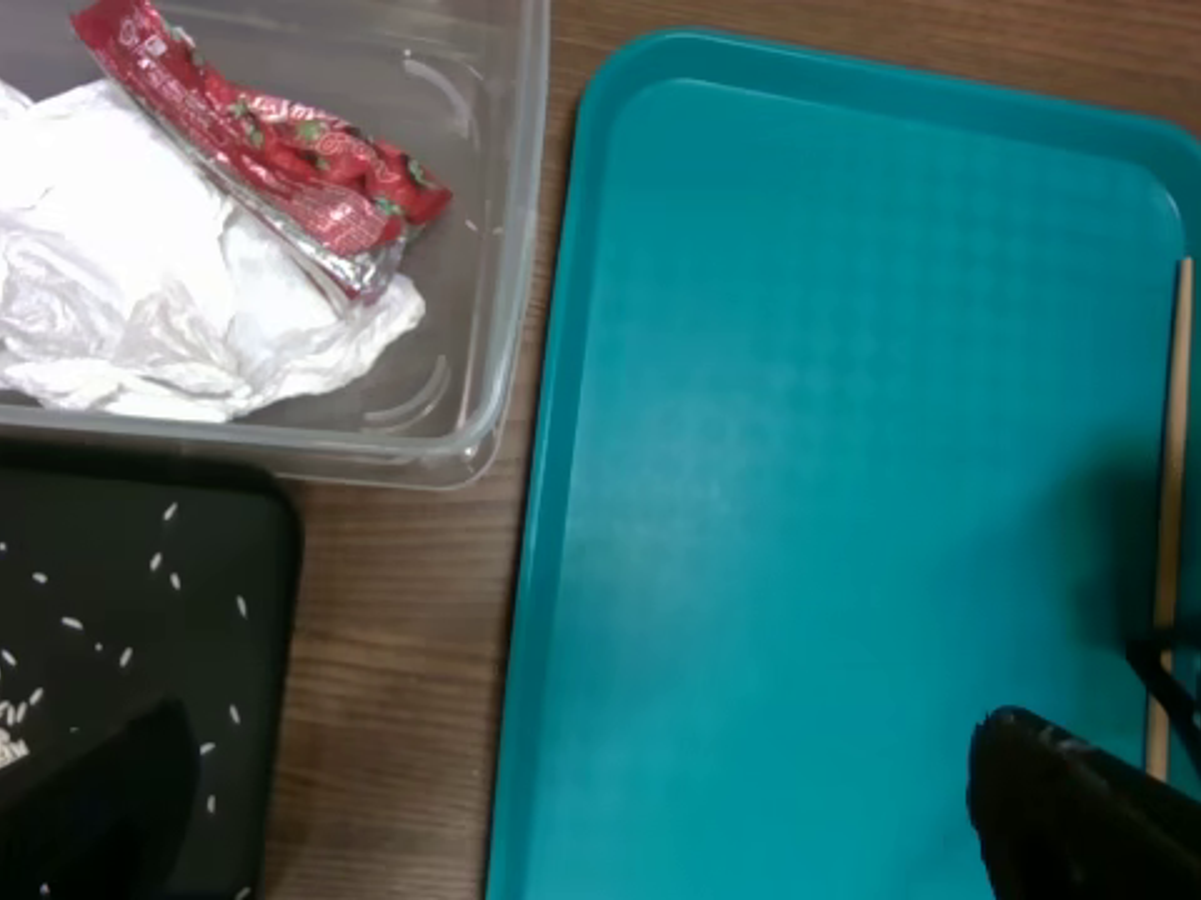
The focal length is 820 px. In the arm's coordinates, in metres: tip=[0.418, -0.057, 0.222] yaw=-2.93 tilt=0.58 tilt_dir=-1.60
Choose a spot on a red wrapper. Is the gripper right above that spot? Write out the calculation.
Red wrapper: pixel (344, 196)
Where the gripper would land: (492, 600)
Gap right in the picture ~ -0.057 m
Gap up in the picture ~ 0.143 m
Picture right, in the arm's axes = (cos(yaw), sin(yaw)) = (cos(-2.93), sin(-2.93)) = (-0.978, -0.210)
Picture up, in the arm's axes = (-sin(yaw), cos(yaw)) = (0.210, -0.978)
Move = gap right * picture right + gap up * picture up = -0.057 * (-0.978, -0.210) + 0.143 * (0.210, -0.978) = (0.086, -0.128) m
New position = tip + move = (0.418, -0.057) + (0.086, -0.128) = (0.504, -0.185) m
Distance to move = sqrt(0.086**2 + (-0.128)**2) = 0.154 m
Lined up (within 0.02 m)? 0.154 >= 0.02, so no
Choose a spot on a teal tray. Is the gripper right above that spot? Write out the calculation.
Teal tray: pixel (844, 523)
Where the gripper would land: (492, 600)
Gap right in the picture ~ 0.145 m
Gap up in the picture ~ 0.031 m
Picture right, in the arm's axes = (cos(yaw), sin(yaw)) = (cos(-2.93), sin(-2.93)) = (-0.978, -0.210)
Picture up, in the arm's axes = (-sin(yaw), cos(yaw)) = (0.210, -0.978)
Move = gap right * picture right + gap up * picture up = 0.145 * (-0.978, -0.210) + 0.031 * (0.210, -0.978) = (-0.135, -0.061) m
New position = tip + move = (0.418, -0.057) + (-0.135, -0.061) = (0.283, -0.118) m
Distance to move = sqrt((-0.135)**2 + (-0.061)**2) = 0.148 m
Lined up (within 0.02 m)? 0.148 >= 0.02, so no
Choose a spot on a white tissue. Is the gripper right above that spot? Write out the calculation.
White tissue: pixel (66, 266)
Where the gripper would land: (492, 600)
Gap right in the picture ~ -0.151 m
Gap up in the picture ~ 0.115 m
Picture right, in the arm's axes = (cos(yaw), sin(yaw)) = (cos(-2.93), sin(-2.93)) = (-0.978, -0.210)
Picture up, in the arm's axes = (-sin(yaw), cos(yaw)) = (0.210, -0.978)
Move = gap right * picture right + gap up * picture up = -0.151 * (-0.978, -0.210) + 0.115 * (0.210, -0.978) = (0.172, -0.081) m
New position = tip + move = (0.418, -0.057) + (0.172, -0.081) = (0.590, -0.138) m
Distance to move = sqrt(0.172**2 + (-0.081)**2) = 0.190 m
Lined up (within 0.02 m)? 0.190 >= 0.02, so no
